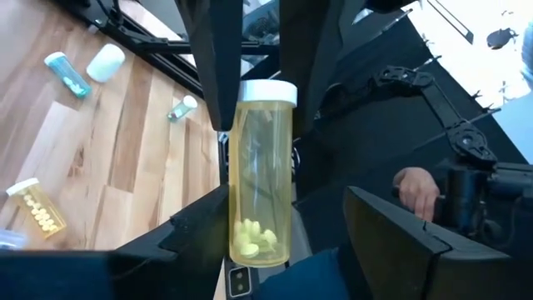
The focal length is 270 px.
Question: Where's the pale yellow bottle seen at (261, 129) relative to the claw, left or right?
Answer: left

